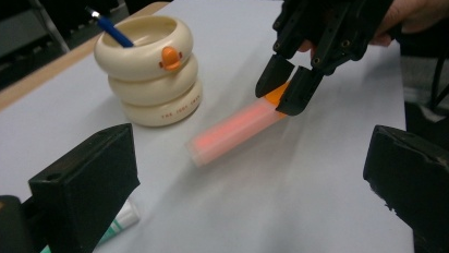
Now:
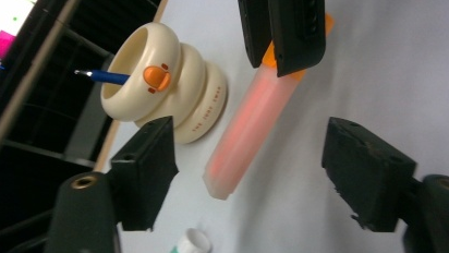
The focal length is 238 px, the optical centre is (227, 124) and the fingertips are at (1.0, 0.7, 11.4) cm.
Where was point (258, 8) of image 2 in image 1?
[284, 67]
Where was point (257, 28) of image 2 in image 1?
[274, 76]
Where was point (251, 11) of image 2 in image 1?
[277, 66]
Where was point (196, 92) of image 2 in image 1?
[184, 88]
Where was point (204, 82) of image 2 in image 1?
[191, 85]
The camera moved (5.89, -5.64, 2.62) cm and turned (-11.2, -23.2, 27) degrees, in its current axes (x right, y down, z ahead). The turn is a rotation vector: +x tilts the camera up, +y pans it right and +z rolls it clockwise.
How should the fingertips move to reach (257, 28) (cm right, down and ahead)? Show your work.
Match in image 1: (274, 76)
Lens distortion: small
Without the rotation = (274, 76) rotated by (11.2, 23.2, -27) degrees = (345, -33)
Shift in x = 345 − 257 = 88 px
Pixels from centre = 345 − 227 = 118 px
Depth = (focal length × move right − pixels from centre × move ahead) ÷ shift = (238 × 5.89 − 118 × 2.62) ÷ 88 = (1401.82 − 309.16) ÷ 88 = 1092.66 ÷ 88 = 12.4 cm
Right of the camera = (x − centre x) × depth ÷ focal length = (257 − 227) × 12.4 ÷ 238 = 1.6 cm
Down from the camera = (y − centre y) × depth ÷ focal length = (28 − 124) × 12.4 ÷ 238 = -5.0 cm
Offset = (right, down, depth) − fingertips = (1.6, -5.0, 12.4) − (1.0, 0.7, 11.4) = (0.6, -5.7, 1.0) cm
Between the fingers? no
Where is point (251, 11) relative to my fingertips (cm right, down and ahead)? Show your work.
Match in image 1: (277, 66)
Lens distortion: small
Without the rotation = (277, 66) rotated by (11.2, 23.2, -27) degrees = (343, -48)
Shift in x = 343 − 251 = 92 px
Pixels from centre = 343 − 227 = 116 px
Depth = (focal length × move right − pixels from centre × move ahead) ÷ shift = (238 × 5.89 − 116 × 2.62) ÷ 92 = (1401.82 − 303.92) ÷ 92 = 1097.9 ÷ 92 = 11.9 cm
Right of the camera = (x − centre x) × depth ÷ focal length = (251 − 227) × 11.9 ÷ 238 = 1.2 cm
Down from the camera = (y − centre y) × depth ÷ focal length = (11 − 124) × 11.9 ÷ 238 = -5.7 cm
Offset = (right, down, depth) − fingertips = (1.2, -5.7, 11.9) − (1.0, 0.7, 11.4) = (0.2, -6.4, 0.5) cm
Between the fingers? no
